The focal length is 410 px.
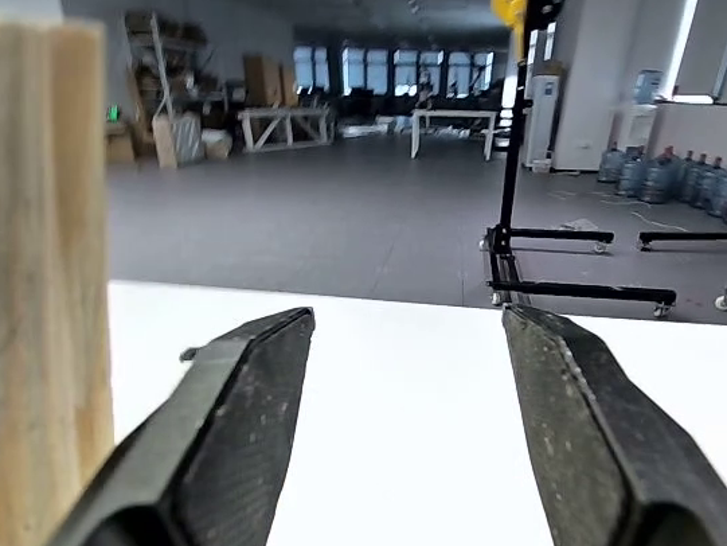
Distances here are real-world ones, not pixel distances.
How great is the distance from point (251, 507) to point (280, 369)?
2.4cm

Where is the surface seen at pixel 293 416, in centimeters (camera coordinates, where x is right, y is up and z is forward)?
(-1.5, -3.2, 9.0)

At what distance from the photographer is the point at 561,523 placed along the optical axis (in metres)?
0.07

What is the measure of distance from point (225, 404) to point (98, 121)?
2.31 inches

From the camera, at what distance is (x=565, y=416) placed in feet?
0.20

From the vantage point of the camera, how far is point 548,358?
6.9 cm

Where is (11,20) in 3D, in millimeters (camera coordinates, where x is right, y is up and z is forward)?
(-51, 36, 64)

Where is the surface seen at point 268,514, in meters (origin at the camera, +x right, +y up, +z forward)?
(-0.017, -0.044, 0.074)

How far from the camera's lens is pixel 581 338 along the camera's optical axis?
0.07m

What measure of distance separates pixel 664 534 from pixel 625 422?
14mm

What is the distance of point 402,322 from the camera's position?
41.3 centimetres

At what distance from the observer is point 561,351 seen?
2.59 inches

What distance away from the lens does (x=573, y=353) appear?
65 millimetres

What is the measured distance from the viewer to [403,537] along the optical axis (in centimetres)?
21.4

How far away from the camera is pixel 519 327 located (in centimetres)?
8.4
